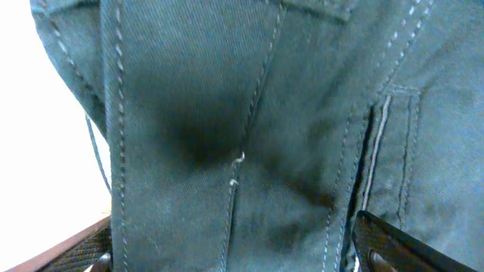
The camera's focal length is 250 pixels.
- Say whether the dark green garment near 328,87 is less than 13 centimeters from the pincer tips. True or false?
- True.
